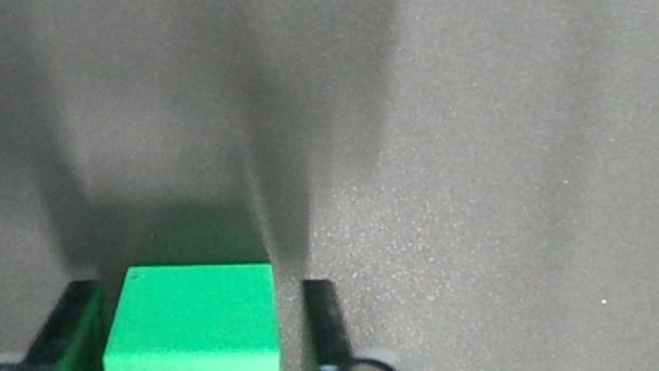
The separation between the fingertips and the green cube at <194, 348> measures 3.0 centimeters.
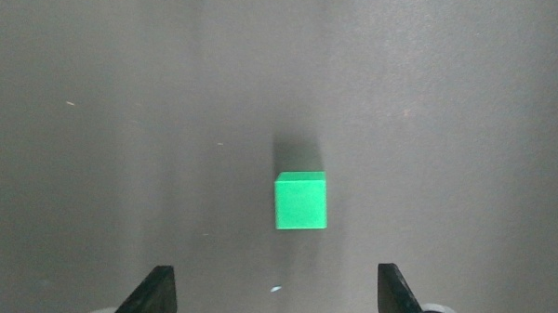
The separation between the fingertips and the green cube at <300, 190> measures 9.5 centimeters.
